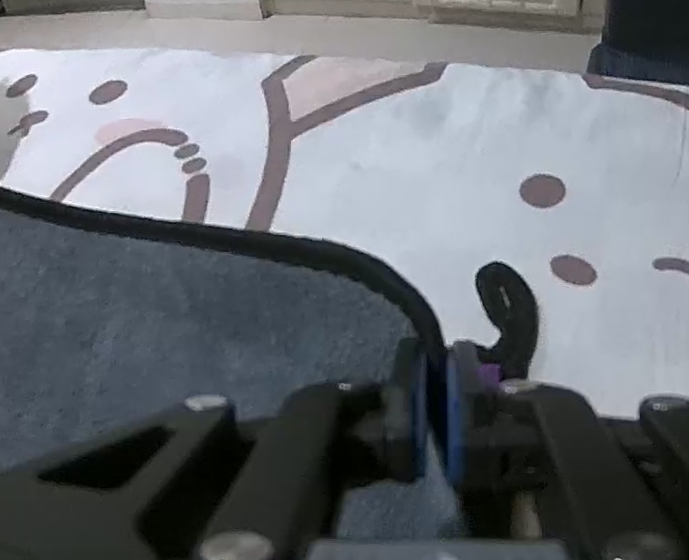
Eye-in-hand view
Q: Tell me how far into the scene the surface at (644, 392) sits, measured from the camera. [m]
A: 0.205
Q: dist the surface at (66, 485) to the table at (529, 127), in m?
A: 0.277
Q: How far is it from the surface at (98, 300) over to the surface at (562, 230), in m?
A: 0.174
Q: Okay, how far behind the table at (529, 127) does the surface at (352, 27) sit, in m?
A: 1.621
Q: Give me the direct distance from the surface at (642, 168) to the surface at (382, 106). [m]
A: 0.131
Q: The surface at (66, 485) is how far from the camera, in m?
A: 0.074
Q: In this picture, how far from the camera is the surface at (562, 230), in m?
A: 0.258
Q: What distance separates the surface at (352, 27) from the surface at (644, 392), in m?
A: 1.892
